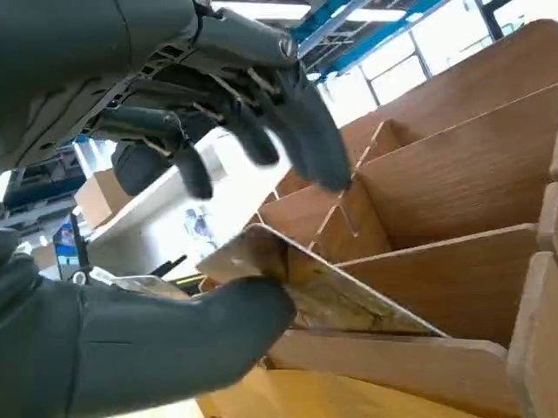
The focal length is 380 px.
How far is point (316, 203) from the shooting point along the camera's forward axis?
23.0 centimetres

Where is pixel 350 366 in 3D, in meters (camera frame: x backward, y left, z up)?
(-0.113, -0.021, -0.048)

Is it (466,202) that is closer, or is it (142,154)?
(466,202)

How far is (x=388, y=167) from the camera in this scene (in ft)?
0.608

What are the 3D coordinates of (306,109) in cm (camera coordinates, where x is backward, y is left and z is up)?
(-13.8, -1.0, 3.7)

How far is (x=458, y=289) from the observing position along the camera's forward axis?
112mm

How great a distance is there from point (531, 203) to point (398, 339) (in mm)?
92

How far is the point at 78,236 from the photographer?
1137mm

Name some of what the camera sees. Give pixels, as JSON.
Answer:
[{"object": "card", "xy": [314, 288]}]

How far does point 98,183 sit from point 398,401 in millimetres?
911

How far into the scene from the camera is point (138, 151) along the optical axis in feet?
2.214

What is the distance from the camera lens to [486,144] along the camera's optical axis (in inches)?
5.93

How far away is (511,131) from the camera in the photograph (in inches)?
5.64

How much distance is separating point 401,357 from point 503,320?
0.036 meters

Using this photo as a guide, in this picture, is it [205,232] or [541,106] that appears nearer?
[541,106]

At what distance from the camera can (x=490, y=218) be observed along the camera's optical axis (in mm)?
160

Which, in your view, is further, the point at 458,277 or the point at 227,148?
the point at 227,148
